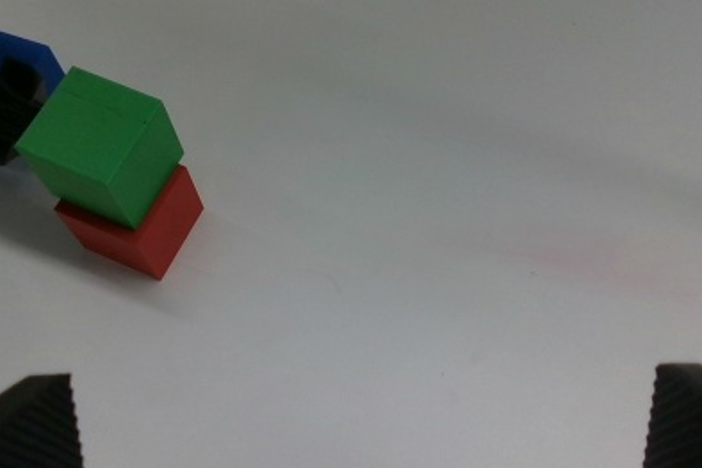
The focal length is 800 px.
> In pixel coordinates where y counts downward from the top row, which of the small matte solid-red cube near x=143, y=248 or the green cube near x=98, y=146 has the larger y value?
The small matte solid-red cube.
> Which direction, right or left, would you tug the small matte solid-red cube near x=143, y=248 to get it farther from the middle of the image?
Left.
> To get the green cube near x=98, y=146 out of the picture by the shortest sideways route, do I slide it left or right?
Left.
